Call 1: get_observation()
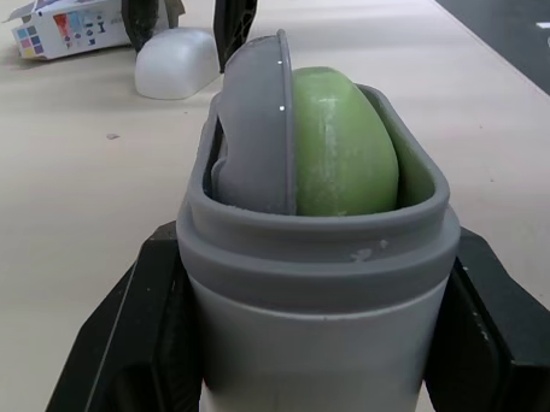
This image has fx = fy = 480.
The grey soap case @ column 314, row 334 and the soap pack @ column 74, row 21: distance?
It's about 339 mm.
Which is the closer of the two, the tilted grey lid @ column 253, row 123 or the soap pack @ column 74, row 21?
The tilted grey lid, it seems.
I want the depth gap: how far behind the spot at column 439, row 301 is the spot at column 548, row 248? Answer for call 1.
Roughly 101 mm.
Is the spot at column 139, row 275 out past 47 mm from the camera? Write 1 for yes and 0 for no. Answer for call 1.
1
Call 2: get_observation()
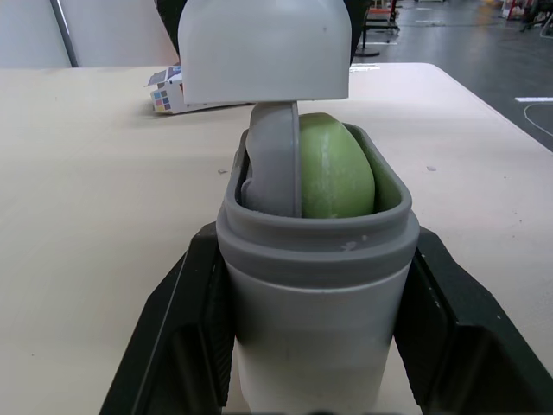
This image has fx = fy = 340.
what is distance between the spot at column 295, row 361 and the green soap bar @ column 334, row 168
approx 41 mm
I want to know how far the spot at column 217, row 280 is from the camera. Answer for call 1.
Depth: 63 mm.
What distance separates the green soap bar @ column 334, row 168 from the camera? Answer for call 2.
It's roughly 69 mm from the lens.
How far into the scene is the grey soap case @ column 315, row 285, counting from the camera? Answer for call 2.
Its depth is about 60 mm.
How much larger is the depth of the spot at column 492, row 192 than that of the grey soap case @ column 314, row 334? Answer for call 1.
141 mm more distance.
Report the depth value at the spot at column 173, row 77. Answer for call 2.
About 343 mm from the camera.
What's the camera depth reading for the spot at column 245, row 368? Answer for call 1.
It's 69 mm away.
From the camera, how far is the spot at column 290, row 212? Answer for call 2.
Approximately 68 mm.
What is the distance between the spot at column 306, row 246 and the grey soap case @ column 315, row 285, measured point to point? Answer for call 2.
I'd say 7 mm.
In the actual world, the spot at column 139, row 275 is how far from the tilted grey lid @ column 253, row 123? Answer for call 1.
28 mm
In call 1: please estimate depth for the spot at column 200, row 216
Looks like 63 mm.
